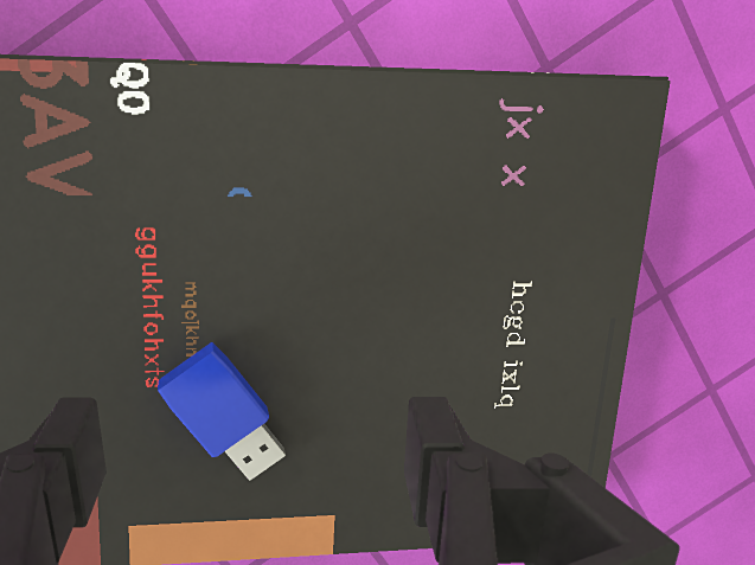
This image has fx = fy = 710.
> How far in front of the end effector tip, along its axis, is the spot at pixel column 722, row 450? I need it in cm. Answer in JSON.
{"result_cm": 7}
> How far in front of the end effector tip, along its axis, is the plug located at column 222, row 410? I need it in cm. Answer in JSON.
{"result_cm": 3}
> How far in front of the end effector tip, along its axis, is the book located at column 257, row 256? I need it in cm. Answer in JSON.
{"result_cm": 4}
> How far in front of the end effector tip, along its axis, is the spot at pixel column 627, row 303? I need it in cm. Answer in JSON.
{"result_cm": 5}
> How far in front of the end effector tip, along its axis, is the spot at pixel column 539, row 404? I need it in cm. Answer in JSON.
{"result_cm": 4}
> What left/right and up/down correction puts the spot at pixel column 627, row 303 dead ahead of the jaws? I need it in cm. Answer in JSON. Use signs: + is right and up.
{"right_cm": 10, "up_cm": 1}
